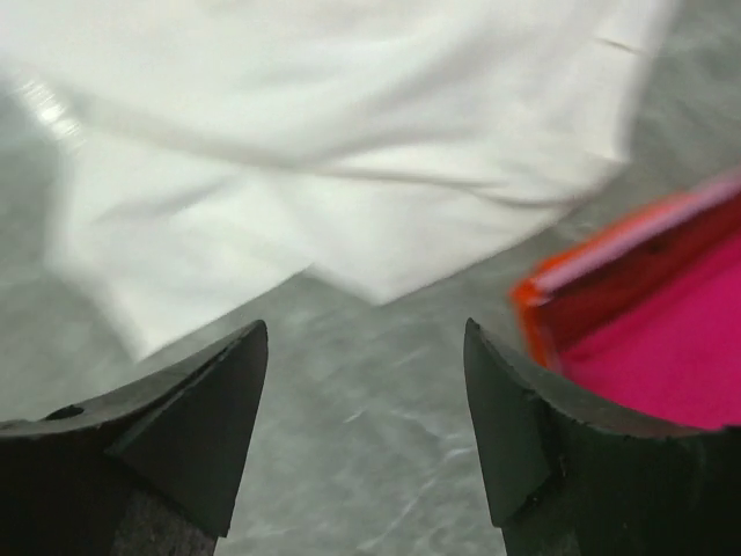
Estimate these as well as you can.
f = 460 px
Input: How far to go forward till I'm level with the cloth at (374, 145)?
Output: Approximately 16.5 cm
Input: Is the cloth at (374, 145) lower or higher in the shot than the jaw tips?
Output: Higher
